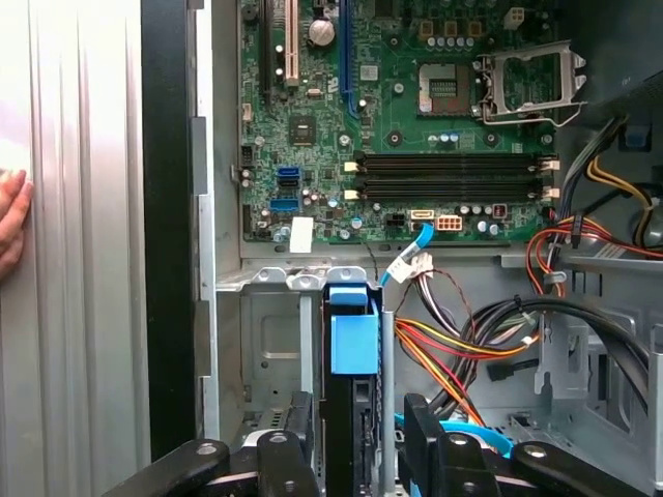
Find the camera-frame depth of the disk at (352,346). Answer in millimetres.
It's 180 mm away.
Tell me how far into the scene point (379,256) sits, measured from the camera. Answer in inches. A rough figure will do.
I'd estimate 13 in.
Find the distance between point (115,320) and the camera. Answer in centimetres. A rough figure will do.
34 cm from the camera.
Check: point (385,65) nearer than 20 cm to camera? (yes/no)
No
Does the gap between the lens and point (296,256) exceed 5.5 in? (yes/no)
Yes
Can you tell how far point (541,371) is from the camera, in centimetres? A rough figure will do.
That's 28 cm.
